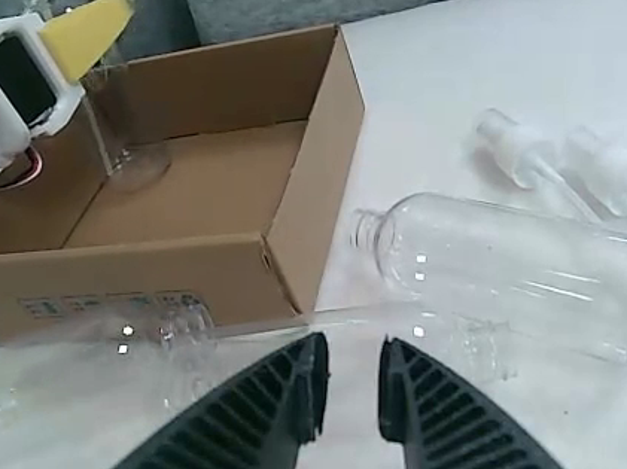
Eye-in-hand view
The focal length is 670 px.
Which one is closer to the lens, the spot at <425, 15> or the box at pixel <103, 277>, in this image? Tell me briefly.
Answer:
The box at pixel <103, 277>, I think.
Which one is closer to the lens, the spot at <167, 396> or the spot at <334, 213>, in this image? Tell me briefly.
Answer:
The spot at <167, 396>, I think.
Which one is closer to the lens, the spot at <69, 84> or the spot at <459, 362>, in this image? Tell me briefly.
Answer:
The spot at <459, 362>, I think.
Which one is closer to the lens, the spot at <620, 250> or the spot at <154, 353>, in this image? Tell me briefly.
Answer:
The spot at <620, 250>, I think.
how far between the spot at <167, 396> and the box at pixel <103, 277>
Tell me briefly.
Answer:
Somewhere around 2.2 inches.
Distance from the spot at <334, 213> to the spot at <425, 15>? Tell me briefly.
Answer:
Around 8.6 inches.
